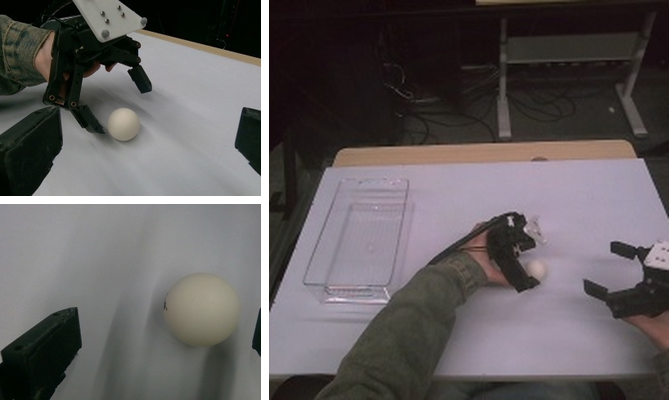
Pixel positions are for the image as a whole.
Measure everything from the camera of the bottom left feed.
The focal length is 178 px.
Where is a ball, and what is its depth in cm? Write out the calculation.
Pixel: (201, 309)
Edges: (164, 310), (239, 310)
Span in the image = 239 - 164 = 75 px
Actual span ~ 3.9 cm
Depth = focal length * actual span / span in the image = 178 * 3.9 / 75 = 9.3 cm
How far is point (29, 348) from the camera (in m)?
0.056
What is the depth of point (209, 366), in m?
0.114
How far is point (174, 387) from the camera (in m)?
0.112
